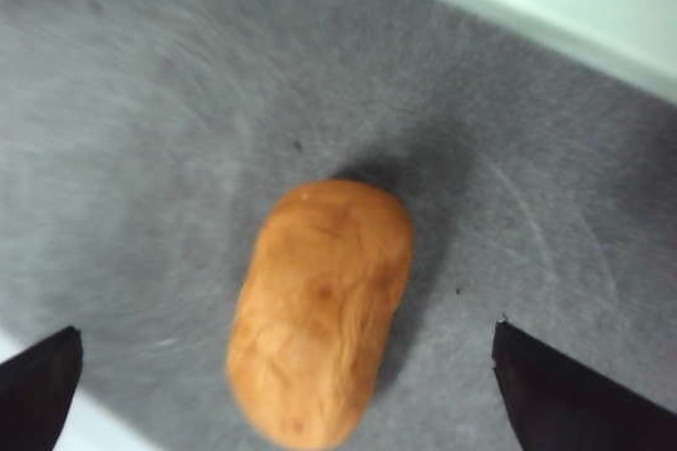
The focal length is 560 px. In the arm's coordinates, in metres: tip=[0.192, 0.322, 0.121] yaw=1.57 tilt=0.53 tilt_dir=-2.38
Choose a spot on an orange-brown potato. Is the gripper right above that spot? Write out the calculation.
Orange-brown potato: pixel (323, 309)
Going straight down, the gripper lands at: (346, 310)
Error right in the image: about -0.007 m
Error up in the image: about 0.000 m
Image right, in the arm's axes = (cos(yaw), sin(yaw)) = (cos(1.57), sin(1.57)) = (0.001, 1.000)
Image up, in the arm's axes = (-sin(yaw), cos(yaw)) = (-1.000, 0.001)
Move = error right * image right + error up * image up = -0.007 * (0.001, 1.000) + 0.000 * (-1.000, 0.001) = (0.000, -0.007) m
New position = tip + move = (0.192, 0.322) + (0.000, -0.007) = (0.192, 0.315) m
Distance to move = sqrt(0.000^2 + (-0.007)^2) = 0.007 m
Lined up (within 0.02 m)? 0.007 < 0.02, so yes
